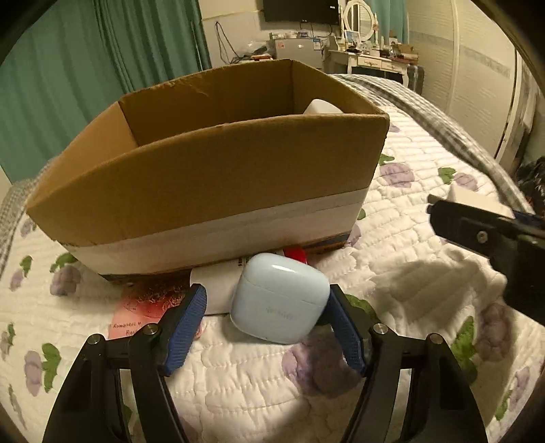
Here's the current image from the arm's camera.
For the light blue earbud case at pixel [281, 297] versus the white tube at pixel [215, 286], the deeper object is the white tube.
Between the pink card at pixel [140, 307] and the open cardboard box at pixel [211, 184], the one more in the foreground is the open cardboard box.
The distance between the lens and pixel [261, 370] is 96 mm.
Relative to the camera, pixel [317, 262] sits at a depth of 146 mm.
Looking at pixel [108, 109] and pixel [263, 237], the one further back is pixel [108, 109].
